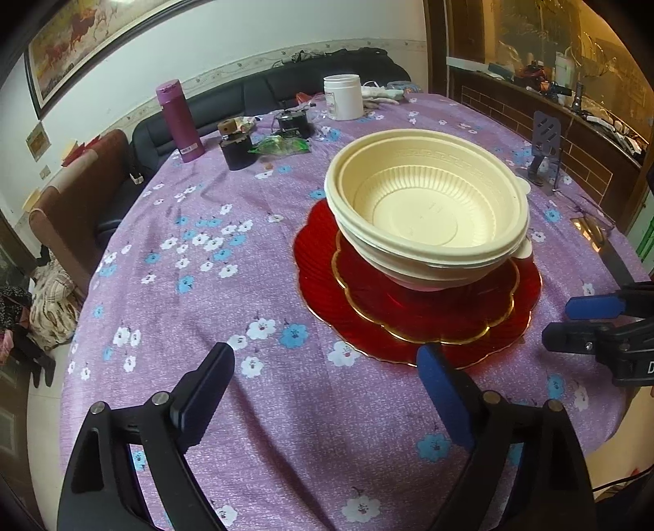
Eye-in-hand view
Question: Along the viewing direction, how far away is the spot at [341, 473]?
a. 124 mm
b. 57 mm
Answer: a

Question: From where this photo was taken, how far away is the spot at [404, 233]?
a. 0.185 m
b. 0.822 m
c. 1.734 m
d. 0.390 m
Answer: a

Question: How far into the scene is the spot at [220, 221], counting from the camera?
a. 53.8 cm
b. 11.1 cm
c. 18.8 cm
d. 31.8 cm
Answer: d

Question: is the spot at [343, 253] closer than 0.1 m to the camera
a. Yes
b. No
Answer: b

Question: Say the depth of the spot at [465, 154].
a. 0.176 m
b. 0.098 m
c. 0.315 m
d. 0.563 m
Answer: a

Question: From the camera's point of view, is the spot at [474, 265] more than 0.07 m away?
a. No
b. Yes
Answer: b

